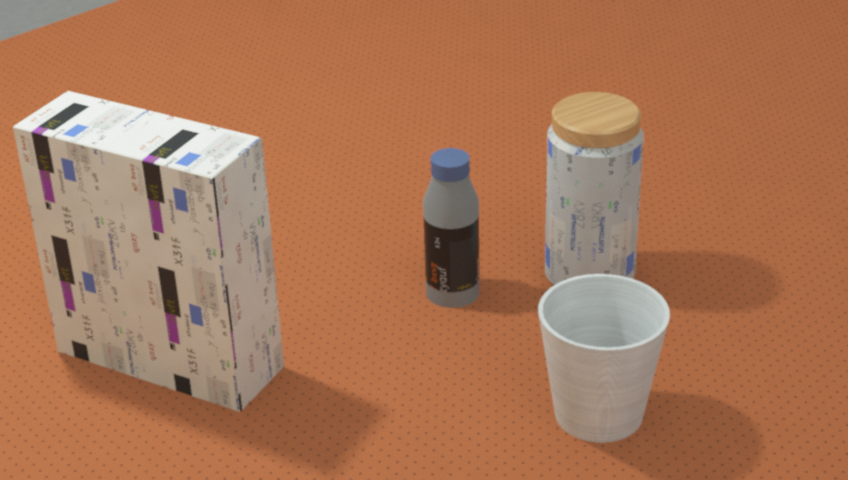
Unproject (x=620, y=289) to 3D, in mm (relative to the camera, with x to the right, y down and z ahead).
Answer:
(140, 35, 1056)

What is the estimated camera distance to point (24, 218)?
1318 mm

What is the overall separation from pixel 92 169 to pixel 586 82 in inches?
25.14

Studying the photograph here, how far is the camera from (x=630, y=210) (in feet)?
3.786

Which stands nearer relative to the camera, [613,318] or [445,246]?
[613,318]

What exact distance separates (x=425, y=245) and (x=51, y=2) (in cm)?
279.5

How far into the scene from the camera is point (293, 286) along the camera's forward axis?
1217 mm

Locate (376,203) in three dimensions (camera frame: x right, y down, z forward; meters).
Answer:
(-0.043, -0.033, 1.324)

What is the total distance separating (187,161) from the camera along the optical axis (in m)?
0.992

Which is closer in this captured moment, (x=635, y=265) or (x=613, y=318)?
(x=613, y=318)

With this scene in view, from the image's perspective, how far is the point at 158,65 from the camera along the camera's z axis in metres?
1.573

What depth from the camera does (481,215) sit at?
1302 millimetres

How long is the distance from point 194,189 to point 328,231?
309 mm

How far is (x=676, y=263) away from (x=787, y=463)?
25.3 centimetres

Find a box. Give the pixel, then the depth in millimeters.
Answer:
[154,245], 1034 millimeters

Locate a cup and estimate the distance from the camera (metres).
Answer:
(601,376), 0.999 metres

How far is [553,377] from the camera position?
3.384ft

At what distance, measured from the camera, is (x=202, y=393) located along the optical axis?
3.579 feet

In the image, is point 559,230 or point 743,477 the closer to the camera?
point 743,477
